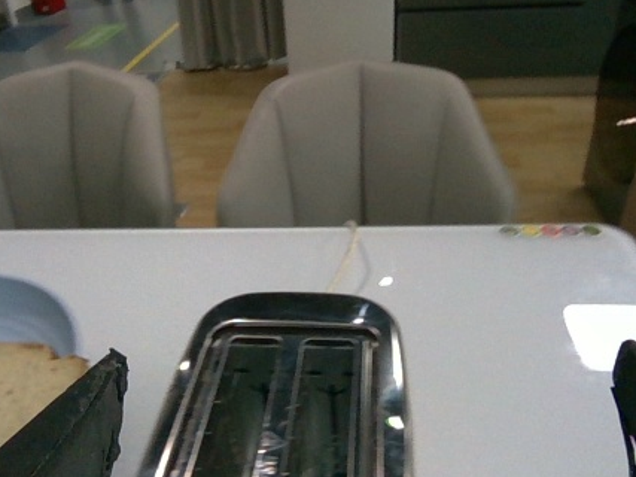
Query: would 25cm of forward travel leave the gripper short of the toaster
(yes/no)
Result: No.
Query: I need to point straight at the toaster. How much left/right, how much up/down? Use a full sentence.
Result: In the wrist camera view, aligning the jaws with the toaster takes a move of 2cm left and 22cm down.
